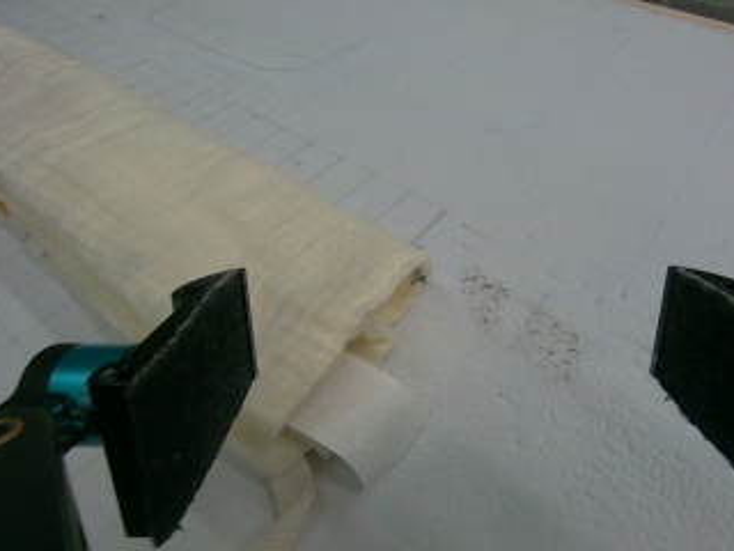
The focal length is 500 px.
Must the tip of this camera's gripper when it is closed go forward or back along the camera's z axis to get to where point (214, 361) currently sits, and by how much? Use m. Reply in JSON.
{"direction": "back", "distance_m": 0.028}

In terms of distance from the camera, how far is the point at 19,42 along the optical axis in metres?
0.27

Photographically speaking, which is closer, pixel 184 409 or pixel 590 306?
pixel 184 409

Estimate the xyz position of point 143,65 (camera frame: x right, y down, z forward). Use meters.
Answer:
(-0.131, -0.123, 0.301)

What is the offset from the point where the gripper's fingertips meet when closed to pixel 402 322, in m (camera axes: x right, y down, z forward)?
(-0.004, 0.010, 0.061)

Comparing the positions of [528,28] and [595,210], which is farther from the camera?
[528,28]

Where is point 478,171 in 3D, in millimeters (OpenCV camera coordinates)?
(51, -48, 225)

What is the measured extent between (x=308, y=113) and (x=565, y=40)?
0.18 metres

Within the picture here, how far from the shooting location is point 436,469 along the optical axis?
14.0 centimetres

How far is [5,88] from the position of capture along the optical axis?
24.1 cm

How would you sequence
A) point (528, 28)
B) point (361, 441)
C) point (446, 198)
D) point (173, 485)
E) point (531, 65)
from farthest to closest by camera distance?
point (528, 28)
point (531, 65)
point (446, 198)
point (361, 441)
point (173, 485)

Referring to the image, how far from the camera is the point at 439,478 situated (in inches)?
5.42

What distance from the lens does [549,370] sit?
0.16 m

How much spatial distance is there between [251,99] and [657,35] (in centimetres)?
26.1

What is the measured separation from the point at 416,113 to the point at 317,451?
18.2cm

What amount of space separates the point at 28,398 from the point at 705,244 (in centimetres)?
22.0

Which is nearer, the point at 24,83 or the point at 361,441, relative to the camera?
the point at 361,441

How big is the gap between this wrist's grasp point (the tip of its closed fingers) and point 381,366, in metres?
0.06

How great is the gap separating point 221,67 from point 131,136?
0.11 meters

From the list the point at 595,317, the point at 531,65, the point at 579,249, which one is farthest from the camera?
the point at 531,65

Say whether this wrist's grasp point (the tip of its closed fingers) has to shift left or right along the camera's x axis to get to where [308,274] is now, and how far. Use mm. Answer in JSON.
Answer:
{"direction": "left", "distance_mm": 34}

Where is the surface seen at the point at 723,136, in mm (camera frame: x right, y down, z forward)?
(179, -70, 237)

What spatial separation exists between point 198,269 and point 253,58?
0.648 feet

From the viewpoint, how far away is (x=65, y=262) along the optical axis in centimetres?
18.1

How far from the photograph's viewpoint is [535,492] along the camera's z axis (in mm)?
134

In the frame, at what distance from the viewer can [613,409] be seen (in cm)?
14.8

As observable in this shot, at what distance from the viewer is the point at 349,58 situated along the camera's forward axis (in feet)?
0.98
